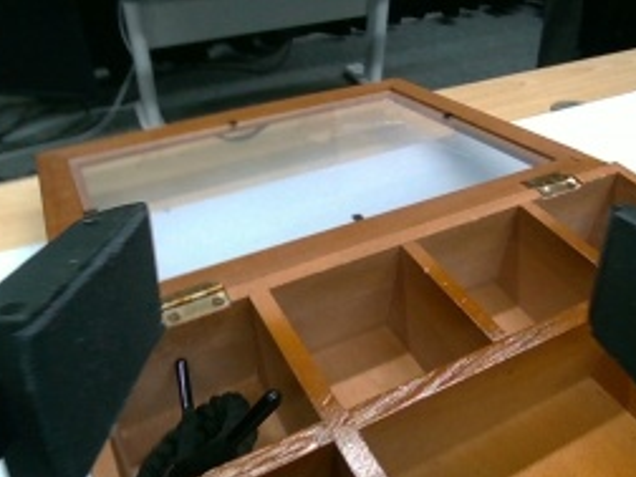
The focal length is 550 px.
If you measured from the camera, would the surface at (339,304) or the surface at (278,354) be closer?
The surface at (278,354).

Distance from the surface at (369,266) to the surface at (278,354)?
5.6 cm.

How far is the surface at (526,352) from where the picture was taken?
18.0 cm.

